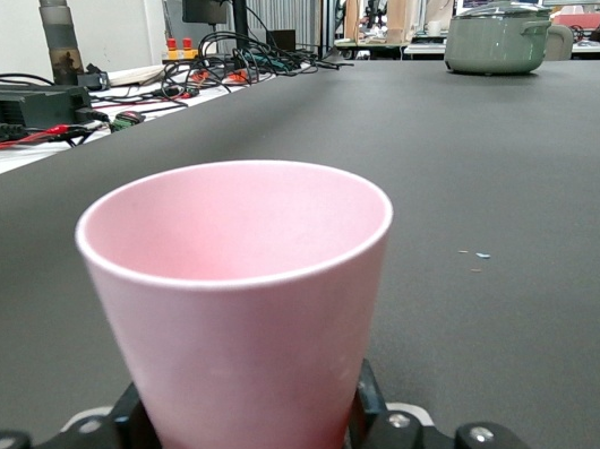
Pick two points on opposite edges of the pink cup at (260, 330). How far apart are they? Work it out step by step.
True size ≈ 5.8 cm
Edges: (113, 330), (368, 330)
Size in pixels = 368 - 113 = 255 px
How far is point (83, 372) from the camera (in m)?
0.172
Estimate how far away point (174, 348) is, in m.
0.087
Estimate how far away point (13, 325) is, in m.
0.201
